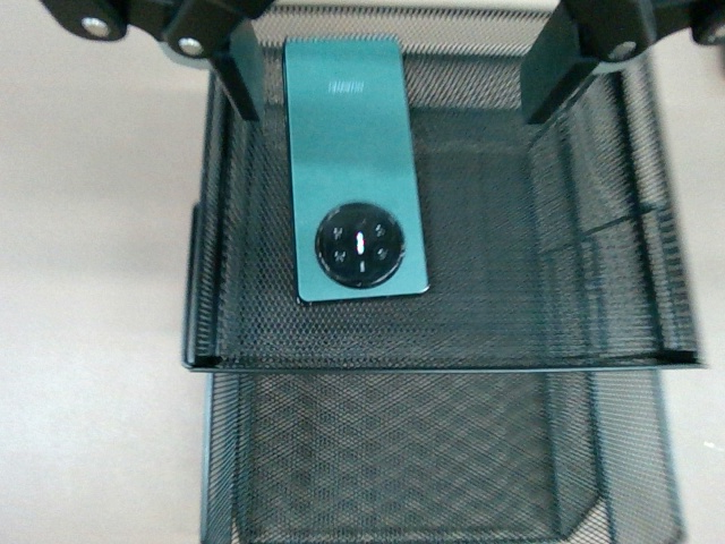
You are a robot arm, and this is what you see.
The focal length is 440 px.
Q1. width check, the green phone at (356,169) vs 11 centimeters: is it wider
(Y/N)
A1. N

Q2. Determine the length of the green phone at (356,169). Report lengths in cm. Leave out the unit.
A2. 15.3

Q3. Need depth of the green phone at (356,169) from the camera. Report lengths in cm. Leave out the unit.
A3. 24.3

